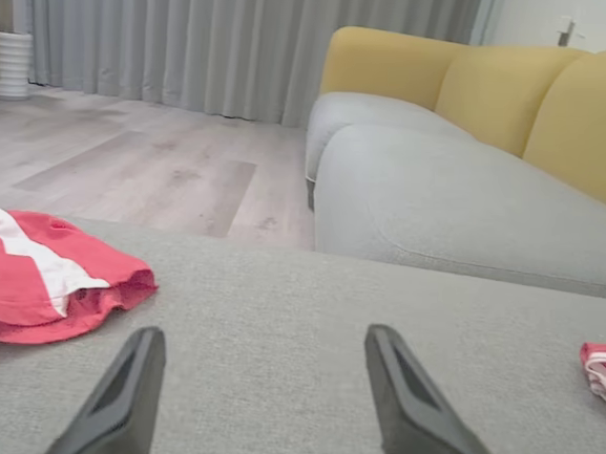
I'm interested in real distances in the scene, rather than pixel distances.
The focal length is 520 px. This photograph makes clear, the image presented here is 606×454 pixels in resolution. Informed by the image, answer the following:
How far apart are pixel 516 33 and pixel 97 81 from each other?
2.77 meters

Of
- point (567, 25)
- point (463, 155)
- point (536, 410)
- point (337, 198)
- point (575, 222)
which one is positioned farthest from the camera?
point (567, 25)

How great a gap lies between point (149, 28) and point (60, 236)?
3.68 m

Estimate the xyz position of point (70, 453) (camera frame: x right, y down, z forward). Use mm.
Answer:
(-33, 32, 67)

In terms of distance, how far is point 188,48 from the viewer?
3736 mm

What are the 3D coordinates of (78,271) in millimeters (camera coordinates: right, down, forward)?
(-148, 28, 327)

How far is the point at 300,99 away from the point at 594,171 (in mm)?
2738

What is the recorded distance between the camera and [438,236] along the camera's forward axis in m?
0.72

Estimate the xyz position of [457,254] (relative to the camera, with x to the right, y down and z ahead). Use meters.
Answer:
(0.202, 0.038, 0.692)

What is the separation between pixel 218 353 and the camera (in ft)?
0.97

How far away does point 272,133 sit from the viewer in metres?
3.43

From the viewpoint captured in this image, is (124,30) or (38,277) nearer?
(38,277)

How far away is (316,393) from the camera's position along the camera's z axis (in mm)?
274

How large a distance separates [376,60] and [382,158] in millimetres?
1924

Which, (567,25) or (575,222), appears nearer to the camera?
(575,222)

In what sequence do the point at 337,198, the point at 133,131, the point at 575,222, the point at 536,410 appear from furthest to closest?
the point at 133,131, the point at 337,198, the point at 575,222, the point at 536,410

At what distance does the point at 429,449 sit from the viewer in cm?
7.6

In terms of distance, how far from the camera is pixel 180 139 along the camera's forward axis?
2.78 meters

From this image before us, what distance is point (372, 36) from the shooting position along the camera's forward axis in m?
2.90

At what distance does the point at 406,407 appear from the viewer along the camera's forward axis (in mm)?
82

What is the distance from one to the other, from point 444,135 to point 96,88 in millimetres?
3020

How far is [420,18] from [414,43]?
955mm

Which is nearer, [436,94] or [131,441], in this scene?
[131,441]
